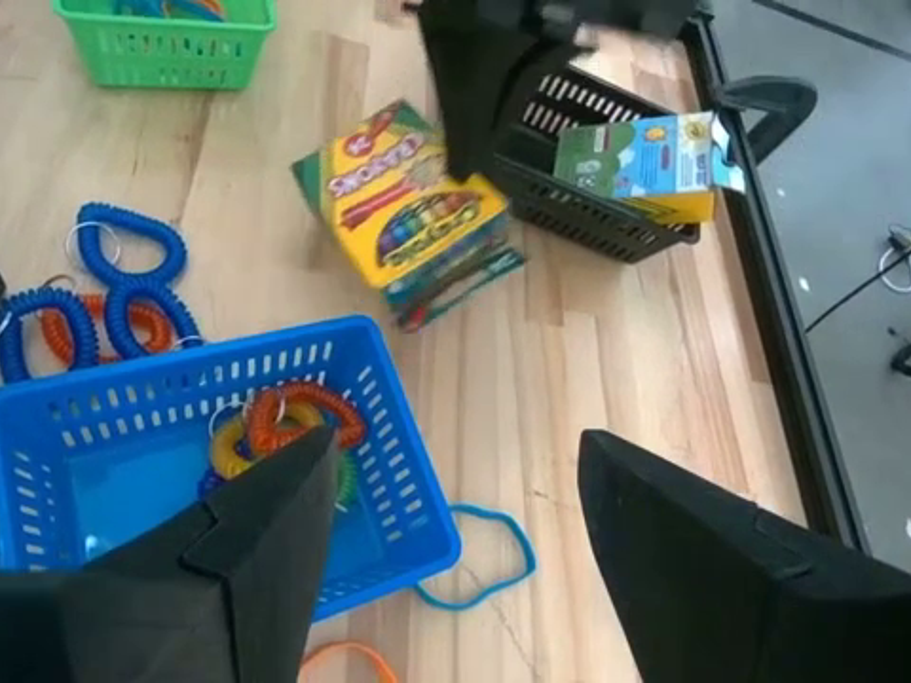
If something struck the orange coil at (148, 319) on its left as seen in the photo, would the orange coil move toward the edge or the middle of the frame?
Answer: the middle
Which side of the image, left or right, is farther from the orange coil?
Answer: right
